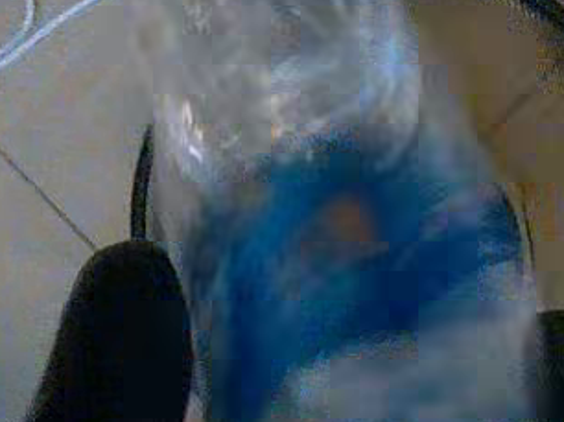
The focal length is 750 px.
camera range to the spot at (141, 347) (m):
0.082
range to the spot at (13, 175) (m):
0.649
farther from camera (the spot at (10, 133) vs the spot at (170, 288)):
spot at (10, 133)
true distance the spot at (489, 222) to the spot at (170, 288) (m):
0.044
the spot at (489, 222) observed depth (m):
0.102
